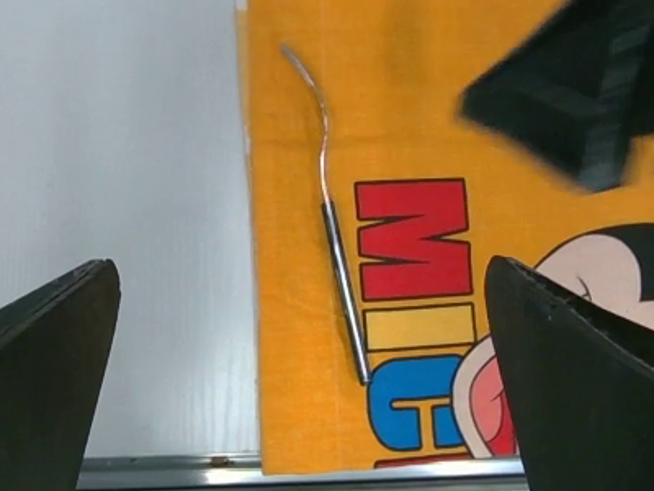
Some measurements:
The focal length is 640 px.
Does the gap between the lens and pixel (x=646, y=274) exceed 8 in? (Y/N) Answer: Y.
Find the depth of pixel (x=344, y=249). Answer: It's 40.3 cm away.
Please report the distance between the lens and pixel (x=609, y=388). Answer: About 9.3 cm from the camera.
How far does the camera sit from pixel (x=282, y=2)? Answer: 39.2 cm or so.
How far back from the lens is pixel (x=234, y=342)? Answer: 39.3 cm, roughly.
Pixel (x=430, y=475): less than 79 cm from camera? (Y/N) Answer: Y.
